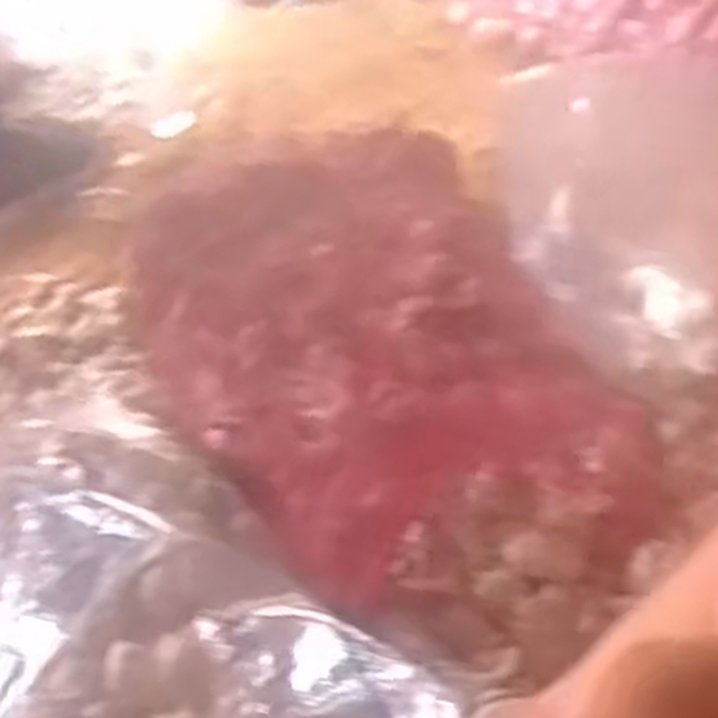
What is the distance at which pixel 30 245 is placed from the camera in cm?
177.8

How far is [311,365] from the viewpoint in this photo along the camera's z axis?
3.903 ft

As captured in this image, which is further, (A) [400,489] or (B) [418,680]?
(A) [400,489]

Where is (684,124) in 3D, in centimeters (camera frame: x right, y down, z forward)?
(32.1, -22.9, 121.5)

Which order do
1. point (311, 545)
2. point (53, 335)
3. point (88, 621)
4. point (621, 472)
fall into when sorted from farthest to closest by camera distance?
point (53, 335) → point (621, 472) → point (311, 545) → point (88, 621)

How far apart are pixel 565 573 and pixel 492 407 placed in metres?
0.193

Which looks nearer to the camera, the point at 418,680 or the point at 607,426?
the point at 418,680

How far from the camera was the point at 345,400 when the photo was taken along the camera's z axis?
1.158 metres

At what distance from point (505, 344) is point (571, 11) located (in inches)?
36.74

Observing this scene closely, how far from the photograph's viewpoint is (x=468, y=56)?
2063 millimetres

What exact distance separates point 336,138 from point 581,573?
2.076 ft

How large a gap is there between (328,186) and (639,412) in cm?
41.3

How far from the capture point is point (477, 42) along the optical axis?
2.053 m

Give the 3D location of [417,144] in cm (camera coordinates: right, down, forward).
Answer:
(7.1, -24.3, 146.6)

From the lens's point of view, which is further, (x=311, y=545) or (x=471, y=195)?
(x=471, y=195)

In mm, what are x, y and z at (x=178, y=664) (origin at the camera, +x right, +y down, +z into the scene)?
(-129, 217, 868)

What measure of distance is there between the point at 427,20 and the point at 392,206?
972 millimetres

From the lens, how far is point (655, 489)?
43.25 inches

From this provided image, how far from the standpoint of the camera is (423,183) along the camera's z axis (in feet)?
4.777

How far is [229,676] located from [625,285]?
65.6 cm

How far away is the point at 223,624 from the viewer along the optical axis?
2.766 feet

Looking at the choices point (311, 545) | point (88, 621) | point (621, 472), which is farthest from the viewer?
point (621, 472)

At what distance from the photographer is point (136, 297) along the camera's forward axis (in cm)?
146.2
